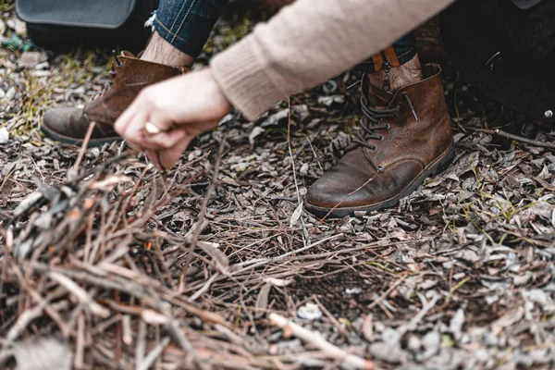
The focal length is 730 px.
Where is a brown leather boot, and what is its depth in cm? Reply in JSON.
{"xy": [388, 150], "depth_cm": 115.6}
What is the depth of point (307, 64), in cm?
86.1
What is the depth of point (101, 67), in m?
1.591
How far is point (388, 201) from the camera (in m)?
1.148
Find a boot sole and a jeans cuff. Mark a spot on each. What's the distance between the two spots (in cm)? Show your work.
Boot sole: pixel (393, 199), depth ≈ 115.1 cm
Jeans cuff: pixel (177, 40), depth ≈ 122.8 cm
Gap in the image plane ≈ 44.3 cm
Depth gap = 122.8 - 115.1 = 7.7 cm
Distance = √(gap in the image plane² + depth gap²) = √(44.3² + 7.7²) = 45.0 cm
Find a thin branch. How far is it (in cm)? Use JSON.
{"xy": [203, 215], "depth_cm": 94.6}
